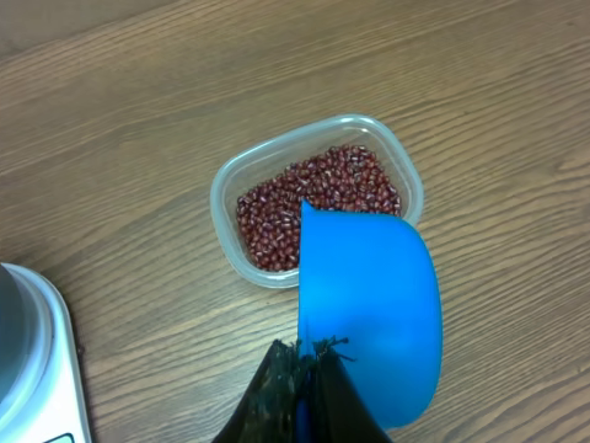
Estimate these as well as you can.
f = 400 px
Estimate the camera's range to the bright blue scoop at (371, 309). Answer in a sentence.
The bright blue scoop at (371, 309) sits about 9.9 centimetres away.
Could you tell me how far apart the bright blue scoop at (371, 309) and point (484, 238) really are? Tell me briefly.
Around 30.7 centimetres.
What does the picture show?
A blue scoop-like tool at the gripper is held over a wooden surface near a clear plastic container of dark red beans, with part of a white device at the left edge.
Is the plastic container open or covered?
Open
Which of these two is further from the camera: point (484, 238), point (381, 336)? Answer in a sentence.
Point (484, 238) is deeper.
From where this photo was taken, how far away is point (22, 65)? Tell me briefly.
Depth: 46.3 centimetres.
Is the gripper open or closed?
The gripper looks closed around the blue tool.
